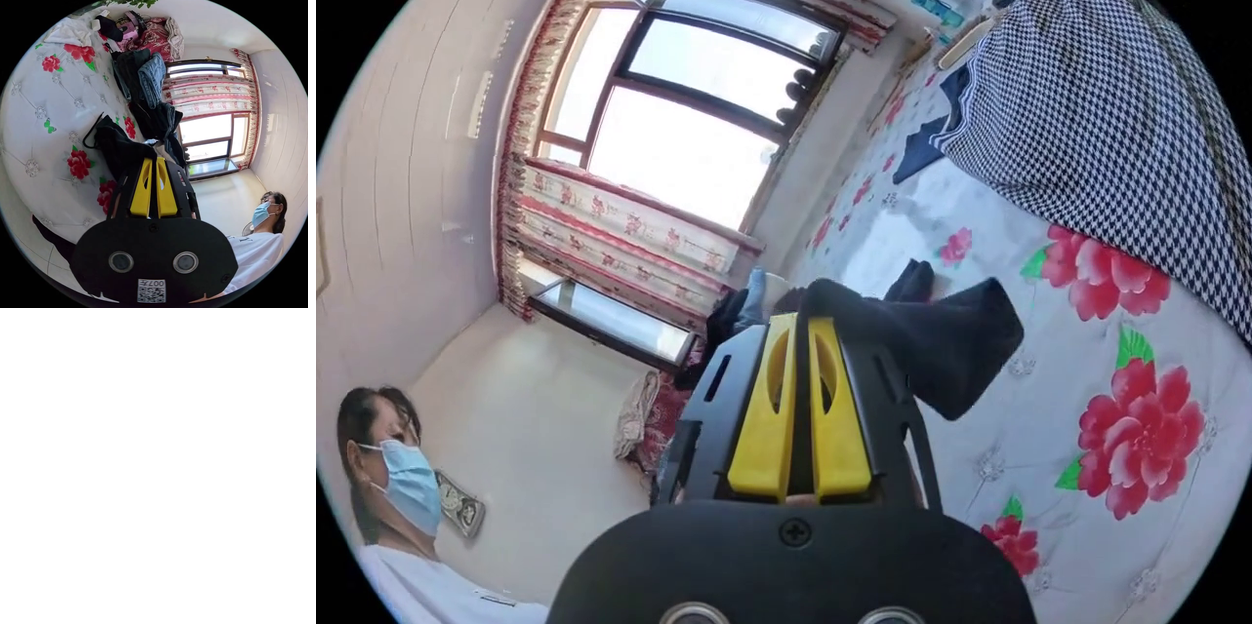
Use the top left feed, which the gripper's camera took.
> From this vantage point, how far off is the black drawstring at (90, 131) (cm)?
34.5 cm or so.
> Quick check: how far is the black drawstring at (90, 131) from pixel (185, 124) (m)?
I'd say 2.874 m.
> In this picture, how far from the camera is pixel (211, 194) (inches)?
89.7 in.
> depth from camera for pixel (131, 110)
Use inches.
Somewhere near 31.7 in.
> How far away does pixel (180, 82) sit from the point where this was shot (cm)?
Estimated at 180.4 cm.
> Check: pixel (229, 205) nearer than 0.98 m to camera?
No.
